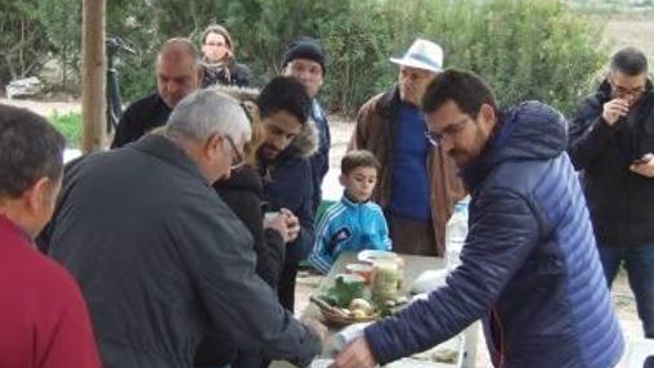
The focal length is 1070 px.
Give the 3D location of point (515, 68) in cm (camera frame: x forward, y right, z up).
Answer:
(1614, 280, 171)

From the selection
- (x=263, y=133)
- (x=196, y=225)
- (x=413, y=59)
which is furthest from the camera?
(x=413, y=59)

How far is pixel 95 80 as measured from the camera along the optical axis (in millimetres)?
5099

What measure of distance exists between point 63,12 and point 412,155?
13780mm

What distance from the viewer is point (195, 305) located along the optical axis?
255 cm

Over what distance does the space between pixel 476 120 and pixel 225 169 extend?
725 mm

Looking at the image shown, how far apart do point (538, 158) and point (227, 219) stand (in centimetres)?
92

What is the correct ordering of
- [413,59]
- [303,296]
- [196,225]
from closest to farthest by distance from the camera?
[196,225] → [413,59] → [303,296]

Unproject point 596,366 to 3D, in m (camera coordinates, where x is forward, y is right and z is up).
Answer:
(3.09, 0.77, -0.52)

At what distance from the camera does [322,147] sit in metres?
5.18

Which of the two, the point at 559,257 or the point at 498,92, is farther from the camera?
the point at 498,92

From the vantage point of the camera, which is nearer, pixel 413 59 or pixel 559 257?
pixel 559 257

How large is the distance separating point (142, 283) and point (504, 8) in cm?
1461

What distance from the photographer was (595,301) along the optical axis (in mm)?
3096

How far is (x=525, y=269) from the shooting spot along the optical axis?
299 centimetres

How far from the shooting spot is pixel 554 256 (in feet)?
9.70

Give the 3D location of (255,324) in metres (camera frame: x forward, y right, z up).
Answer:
(2.57, -0.17, -0.34)

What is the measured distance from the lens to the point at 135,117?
4624mm

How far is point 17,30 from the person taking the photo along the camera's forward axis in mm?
18762

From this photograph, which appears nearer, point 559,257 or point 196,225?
point 196,225

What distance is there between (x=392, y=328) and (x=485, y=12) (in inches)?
559

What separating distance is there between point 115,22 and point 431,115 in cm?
1556

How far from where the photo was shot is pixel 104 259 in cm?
245
